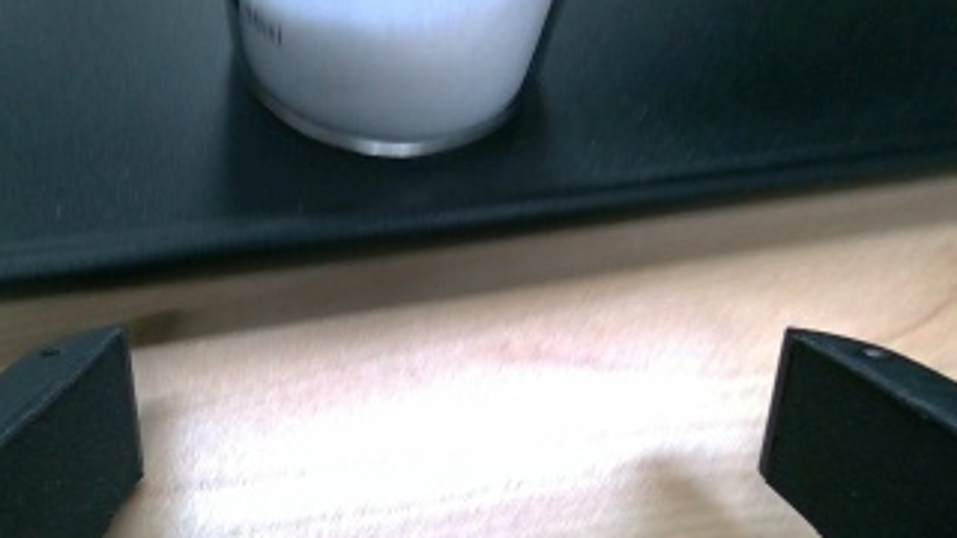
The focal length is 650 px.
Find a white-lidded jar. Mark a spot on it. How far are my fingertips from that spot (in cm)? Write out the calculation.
Where the fingertips would meet: pixel (444, 351), depth ≈ 11.4 cm
White-lidded jar: pixel (387, 37), depth ≈ 9.5 cm
Ahead = object depth - fingertip depth = 9.5 - 11.4 = -1.9 cm
Right of the fingertips ≈ -1.0 cm
Down from the fingertips ≈ -4.7 cm
Straight-line distance = sqrt(ahead^2 + right^2 + down^2) = sqrt((-1.9)^2 + (-1.0)^2 + (-4.7)^2) = 5.2 cm
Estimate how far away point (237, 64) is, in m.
0.122
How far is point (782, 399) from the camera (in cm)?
8.2
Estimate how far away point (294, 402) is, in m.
0.104
